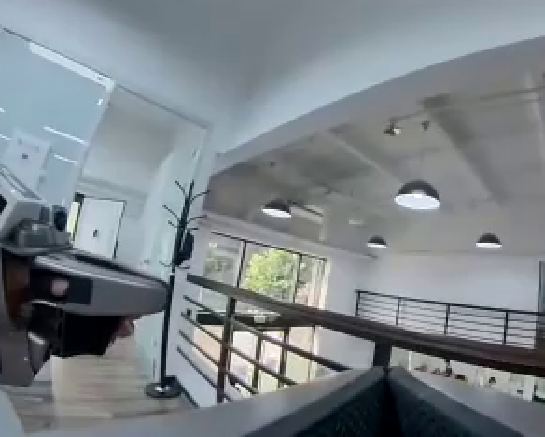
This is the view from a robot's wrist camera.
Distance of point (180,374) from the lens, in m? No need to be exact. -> 2.48 meters
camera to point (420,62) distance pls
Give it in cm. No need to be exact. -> 111 centimeters
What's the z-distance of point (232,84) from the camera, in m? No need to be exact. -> 2.96 meters
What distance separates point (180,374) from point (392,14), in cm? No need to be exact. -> 322 centimeters
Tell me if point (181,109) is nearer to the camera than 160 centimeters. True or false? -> False
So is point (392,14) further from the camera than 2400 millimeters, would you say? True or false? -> False
